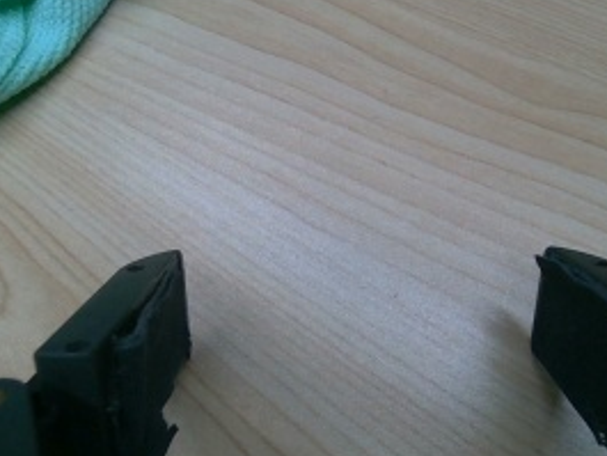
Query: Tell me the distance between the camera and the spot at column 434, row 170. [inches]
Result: 5.1
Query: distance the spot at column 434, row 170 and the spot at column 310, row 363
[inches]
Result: 2.4
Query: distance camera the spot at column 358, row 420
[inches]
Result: 3.9
